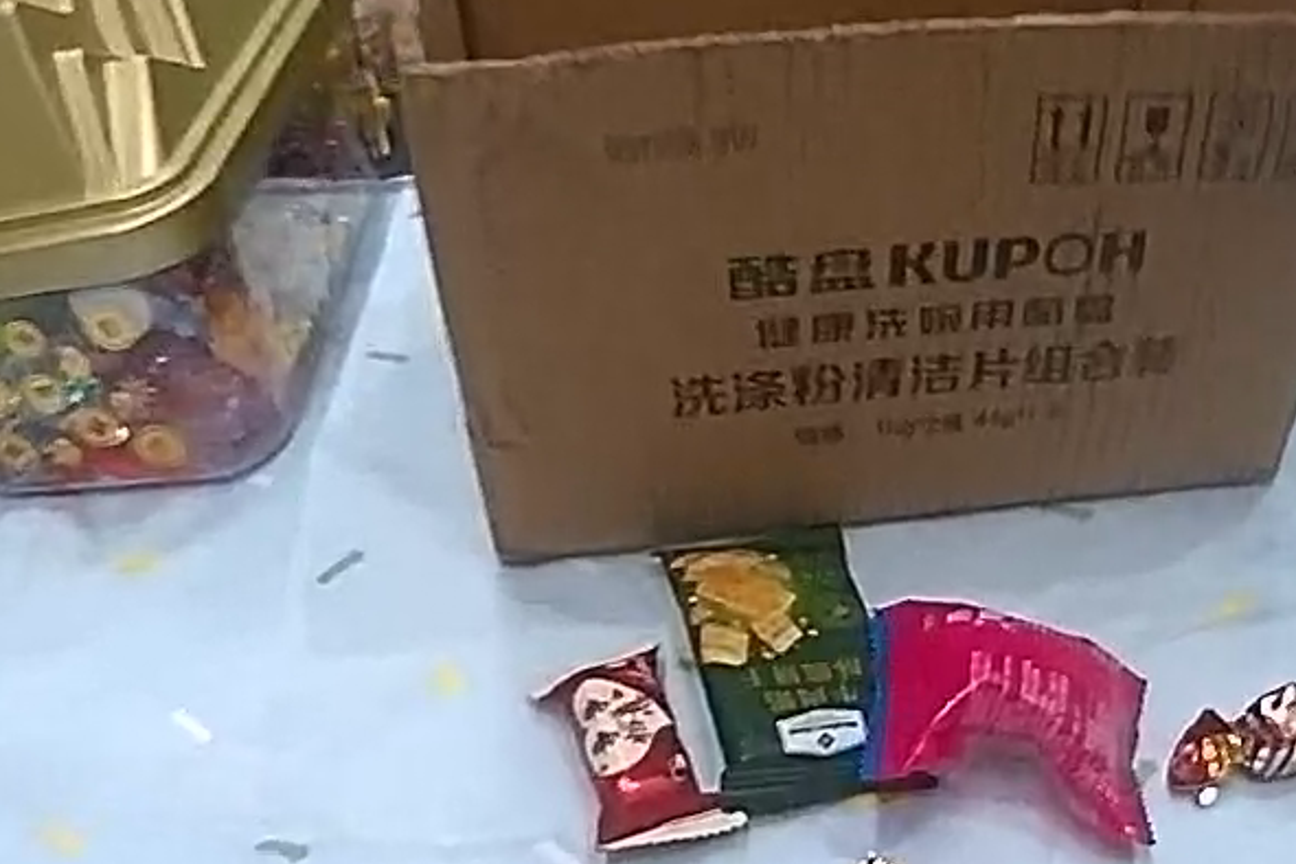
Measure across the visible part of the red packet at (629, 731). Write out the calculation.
Actual size ≈ 4.8 cm
Edge pixels: (600, 662), (676, 842)
Apparent size = √((676 − 600)² + (842 − 662)²) = 195 px
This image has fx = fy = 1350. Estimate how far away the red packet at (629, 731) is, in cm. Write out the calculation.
Distance from the camera = focal length × actual size / apparent size = 1350 × 4.8 / 195 = 33.2 cm
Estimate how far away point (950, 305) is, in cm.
32.1
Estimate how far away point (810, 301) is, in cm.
31.7
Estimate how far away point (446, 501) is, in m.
0.40
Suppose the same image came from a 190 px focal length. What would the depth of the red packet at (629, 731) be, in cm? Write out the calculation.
Distance from the camera = focal length × actual size / apparent size = 190 × 4.8 / 195 = 4.7 cm
